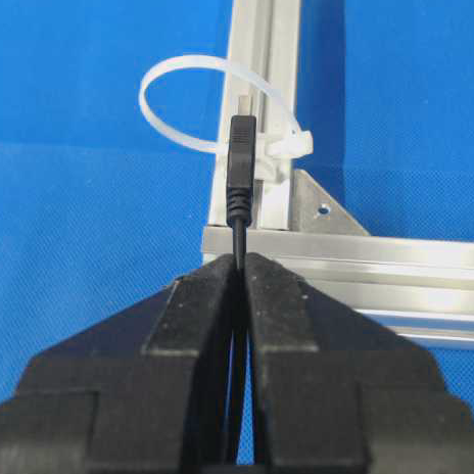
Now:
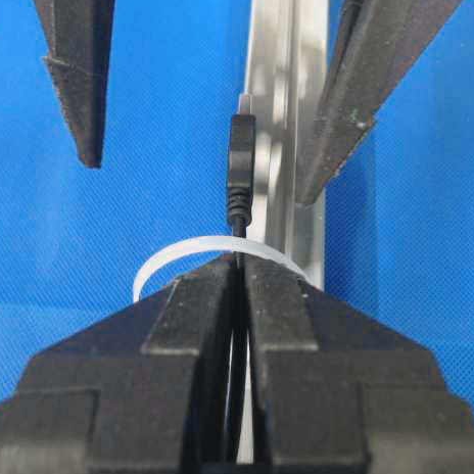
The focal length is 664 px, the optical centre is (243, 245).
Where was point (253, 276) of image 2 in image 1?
on the gripper
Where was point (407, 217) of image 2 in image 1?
[368, 85]
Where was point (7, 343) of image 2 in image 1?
[44, 174]
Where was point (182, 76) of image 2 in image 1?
out of view
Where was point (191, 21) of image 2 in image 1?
out of view
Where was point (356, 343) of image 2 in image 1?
on the gripper
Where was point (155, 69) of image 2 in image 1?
out of view
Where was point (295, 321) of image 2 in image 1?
on the gripper
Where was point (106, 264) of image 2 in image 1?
[123, 119]
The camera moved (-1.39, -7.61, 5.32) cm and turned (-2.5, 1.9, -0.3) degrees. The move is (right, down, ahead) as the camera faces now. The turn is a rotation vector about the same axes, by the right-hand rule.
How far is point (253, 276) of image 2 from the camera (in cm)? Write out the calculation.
Same point in image 1: it moves with the camera, so can't triangulate
Estimated depth ~ 12.7 cm
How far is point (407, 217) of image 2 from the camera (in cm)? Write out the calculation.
Same point in image 1: (368, 85)
Lens distortion: small
Corrected for the turn = (368, 85) rotated by (2.5, -1.9, 0.3) degrees = (348, 56)
Disparity in y = 56 - 217 = -161 px
Pixels from centre = 56 - 245 = -189 px
Depth = (focal length * move down - pixels from centre * move ahead) / disparity = (664 * (-7.61) - (-189) * 5.32) / (-161) = (-5053.04 - (-1005.48)) / (-161) = -4047.56 / (-161) = 25.1 cm
